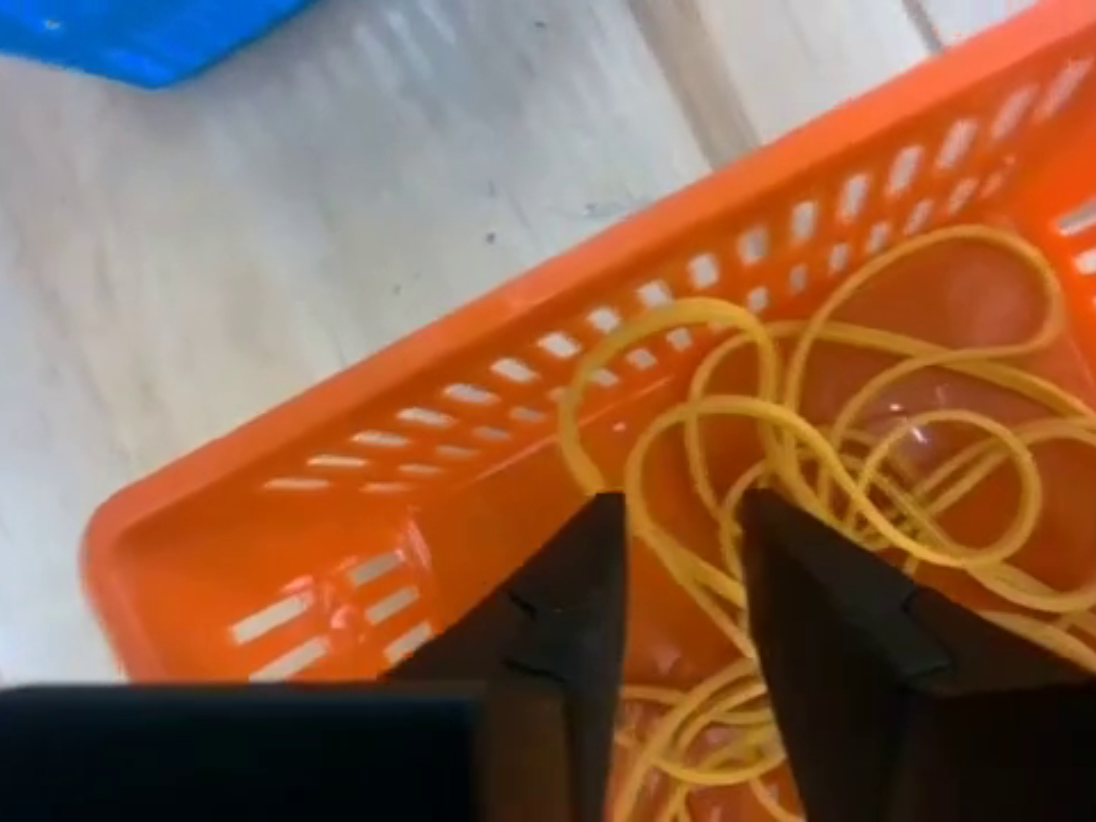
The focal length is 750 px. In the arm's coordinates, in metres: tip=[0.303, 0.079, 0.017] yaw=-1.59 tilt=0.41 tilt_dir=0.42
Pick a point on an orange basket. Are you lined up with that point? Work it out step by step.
Orange basket: at (313, 549)
Spot straight below the gripper: (710, 515)
Offset right in the image ≈ -0.060 m
Offset up in the image ≈ -0.003 m
Image right, in the arm's axes = (cos(yaw), sin(yaw)) = (cos(-1.59), sin(-1.59)) = (-0.019, -1.000)
Image up, in the arm's axes = (-sin(yaw), cos(yaw)) = (1.000, -0.019)
Move = offset right * image right + offset up * image up = -0.060 * (-0.019, -1.000) + (-0.003) * (1.000, -0.019) = (-0.002, 0.060) m
Target = tip + move = (0.303, 0.079) + (-0.002, 0.060) = (0.301, 0.139) m
Distance to move = sqrt((-0.002)^2 + 0.060^2) = 0.060 m
Lined up (within 0.02 m)? 0.060 >= 0.02, so no
